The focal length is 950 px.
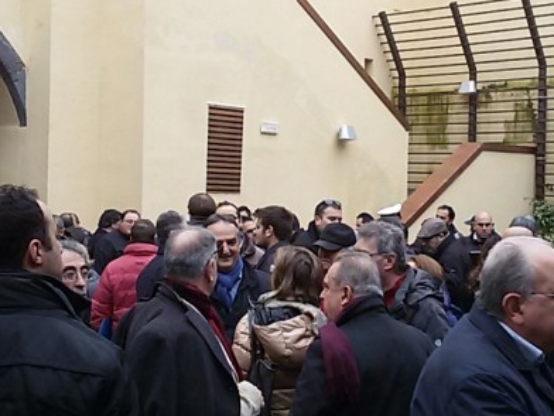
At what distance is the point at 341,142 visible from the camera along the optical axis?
1248cm

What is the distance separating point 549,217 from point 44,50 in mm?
7924

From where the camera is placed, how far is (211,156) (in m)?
10.9

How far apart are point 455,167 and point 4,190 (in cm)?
1101

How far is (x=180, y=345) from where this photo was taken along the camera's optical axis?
10.8 ft

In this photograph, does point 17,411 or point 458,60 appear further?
point 458,60

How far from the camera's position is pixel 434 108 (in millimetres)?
16622

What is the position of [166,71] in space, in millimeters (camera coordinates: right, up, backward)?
(-1217, 1498, -10416)

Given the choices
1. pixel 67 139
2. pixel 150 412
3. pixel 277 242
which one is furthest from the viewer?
pixel 67 139

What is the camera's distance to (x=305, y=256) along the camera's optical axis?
411 centimetres

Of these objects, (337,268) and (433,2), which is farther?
(433,2)

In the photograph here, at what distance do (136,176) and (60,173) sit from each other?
0.84 m

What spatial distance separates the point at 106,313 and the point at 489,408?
3.52m

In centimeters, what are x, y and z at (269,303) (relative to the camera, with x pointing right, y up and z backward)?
(-3, -41, -407)

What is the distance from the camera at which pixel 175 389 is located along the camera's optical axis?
10.6ft

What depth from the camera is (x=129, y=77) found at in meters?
10.3

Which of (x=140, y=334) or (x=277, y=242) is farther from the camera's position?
(x=277, y=242)

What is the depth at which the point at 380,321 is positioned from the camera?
351cm

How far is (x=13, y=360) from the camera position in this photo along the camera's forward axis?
243 centimetres

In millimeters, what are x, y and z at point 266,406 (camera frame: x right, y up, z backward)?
(-42, -804, -3852)

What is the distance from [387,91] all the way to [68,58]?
8.04 metres

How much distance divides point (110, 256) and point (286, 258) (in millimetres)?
4029

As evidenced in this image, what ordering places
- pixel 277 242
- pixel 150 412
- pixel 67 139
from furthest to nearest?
pixel 67 139 → pixel 277 242 → pixel 150 412
